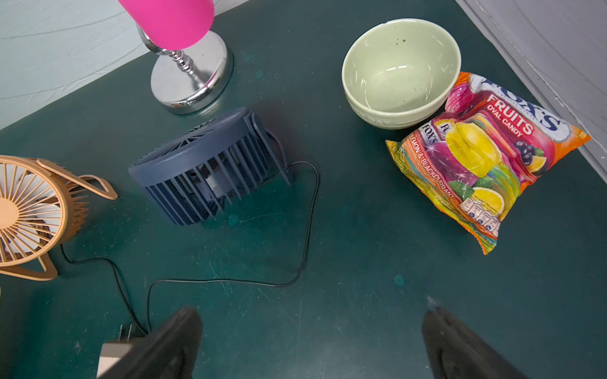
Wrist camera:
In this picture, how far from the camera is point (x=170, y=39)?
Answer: 26.0 cm
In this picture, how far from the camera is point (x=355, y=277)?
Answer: 25.5 cm
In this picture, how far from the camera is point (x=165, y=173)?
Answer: 21.4 cm
